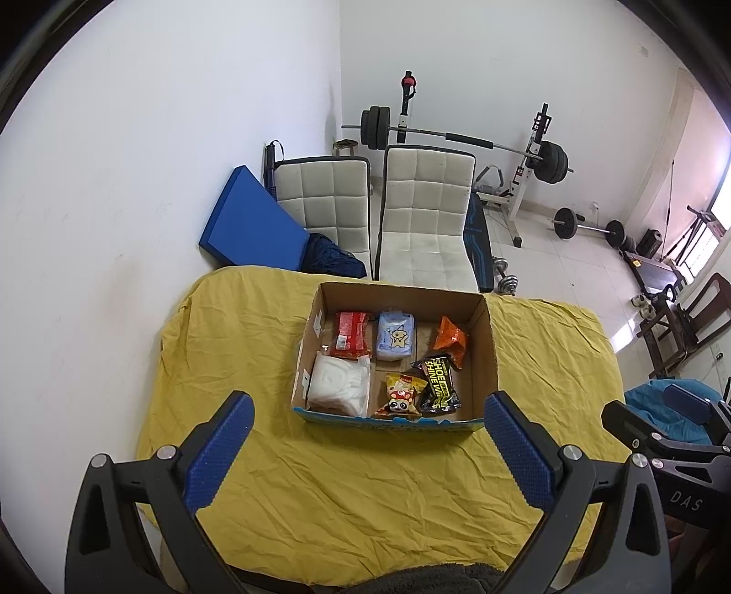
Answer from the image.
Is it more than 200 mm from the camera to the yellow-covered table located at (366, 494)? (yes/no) yes
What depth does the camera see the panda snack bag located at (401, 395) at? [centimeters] 48.8 cm from the camera.
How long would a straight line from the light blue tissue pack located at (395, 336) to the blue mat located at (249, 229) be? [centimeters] About 56.6 cm, straight-line.
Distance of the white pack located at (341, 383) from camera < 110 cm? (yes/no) yes
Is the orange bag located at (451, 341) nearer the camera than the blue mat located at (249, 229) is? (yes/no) yes
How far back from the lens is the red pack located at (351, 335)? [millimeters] It's about 566 mm away.
